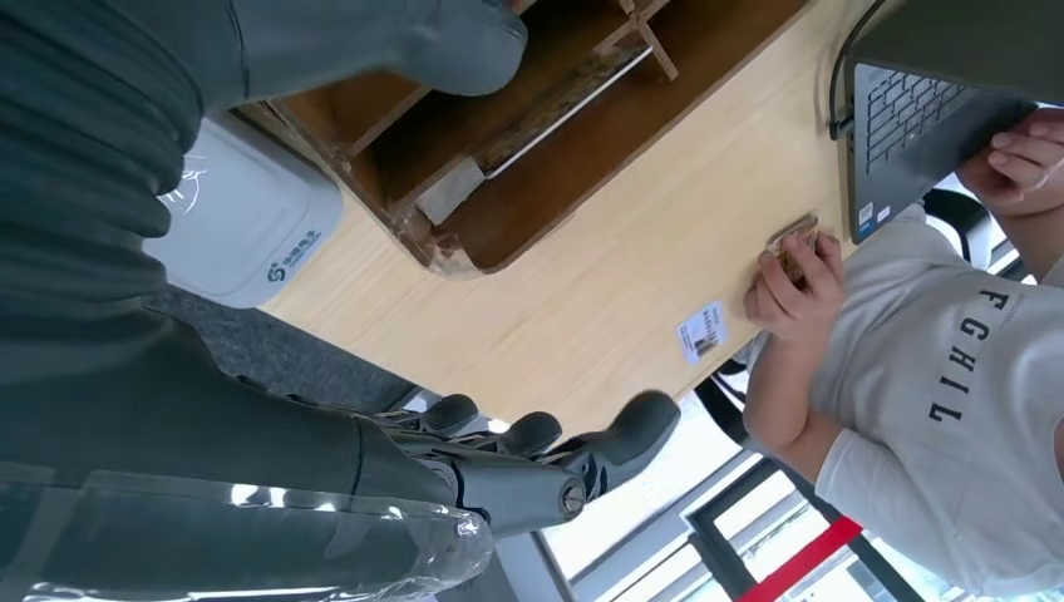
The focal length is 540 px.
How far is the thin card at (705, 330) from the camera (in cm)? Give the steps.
True size ≈ 5.4 cm
Edge pixels: (683, 347), (723, 317)
Size in pixels = √((723 − 683)² + (347 − 317)²) = 50 px
Depth = focal length × true size ÷ size in pixels = 540 × 5.4 ÷ 50 = 58.3 cm
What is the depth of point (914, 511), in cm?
67.0
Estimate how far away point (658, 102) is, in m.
0.19
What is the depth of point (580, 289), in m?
0.44
